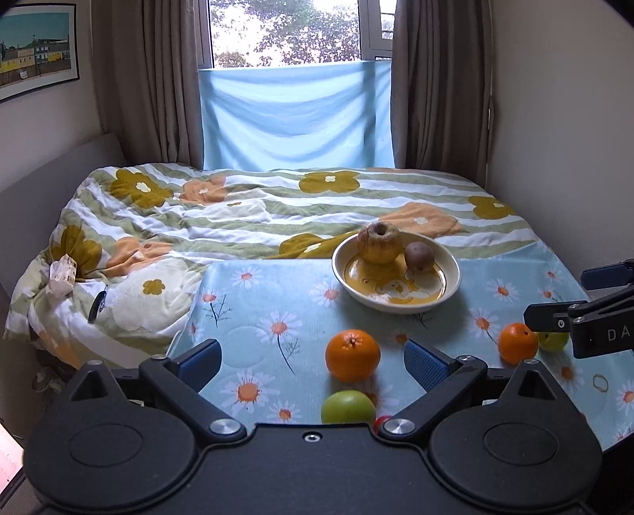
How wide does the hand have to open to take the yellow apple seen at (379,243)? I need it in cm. About 7.0 centimeters across.
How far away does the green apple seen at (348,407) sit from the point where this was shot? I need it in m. 0.247 meters, roughly.
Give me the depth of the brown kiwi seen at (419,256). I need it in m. About 0.435 meters.
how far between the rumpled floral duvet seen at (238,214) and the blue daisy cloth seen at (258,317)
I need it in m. Close to 0.756 meters.
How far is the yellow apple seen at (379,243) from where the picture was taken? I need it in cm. 43.5 centimeters from the camera.
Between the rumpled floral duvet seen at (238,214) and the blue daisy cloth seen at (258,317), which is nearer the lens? The blue daisy cloth, it seems.
